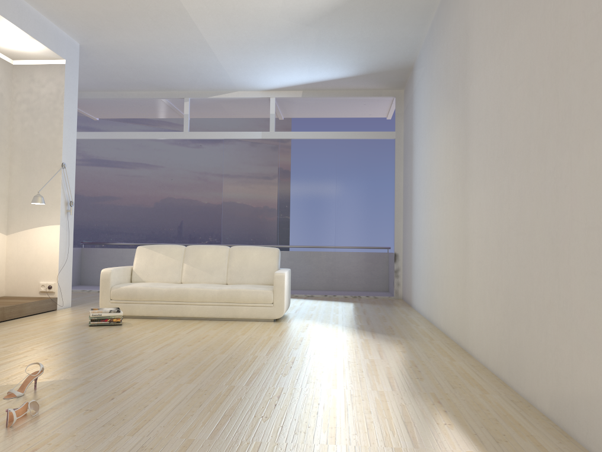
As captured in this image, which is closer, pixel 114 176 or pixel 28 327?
pixel 28 327

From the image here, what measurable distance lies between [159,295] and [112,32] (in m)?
3.48

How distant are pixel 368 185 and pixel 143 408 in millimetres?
6848

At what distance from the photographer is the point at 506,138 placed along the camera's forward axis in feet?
11.2

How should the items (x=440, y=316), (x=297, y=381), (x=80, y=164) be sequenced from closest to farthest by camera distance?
1. (x=297, y=381)
2. (x=440, y=316)
3. (x=80, y=164)

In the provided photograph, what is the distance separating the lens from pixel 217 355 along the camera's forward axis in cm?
409

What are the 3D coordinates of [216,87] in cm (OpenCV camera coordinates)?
(-146, -239, 907)

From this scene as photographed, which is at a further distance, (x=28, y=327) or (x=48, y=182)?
(x=48, y=182)

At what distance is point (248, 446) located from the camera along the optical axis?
222 cm

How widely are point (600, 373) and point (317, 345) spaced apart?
268 cm

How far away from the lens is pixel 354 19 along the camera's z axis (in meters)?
6.31

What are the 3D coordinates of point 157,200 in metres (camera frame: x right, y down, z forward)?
(-3.85, -0.67, 14.08)

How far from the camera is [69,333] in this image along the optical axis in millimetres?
4968

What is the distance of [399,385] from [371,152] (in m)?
6.27

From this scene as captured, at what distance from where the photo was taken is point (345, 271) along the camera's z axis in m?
9.04

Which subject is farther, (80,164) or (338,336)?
(80,164)

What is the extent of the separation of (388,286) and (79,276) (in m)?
6.09

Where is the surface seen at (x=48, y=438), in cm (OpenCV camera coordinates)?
(-110, 92, 229)

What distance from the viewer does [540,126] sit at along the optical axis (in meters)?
2.83

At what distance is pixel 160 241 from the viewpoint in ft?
46.3

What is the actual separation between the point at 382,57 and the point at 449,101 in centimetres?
263

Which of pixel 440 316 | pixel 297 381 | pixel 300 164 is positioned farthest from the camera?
pixel 300 164

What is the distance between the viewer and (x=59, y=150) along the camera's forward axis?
679 centimetres
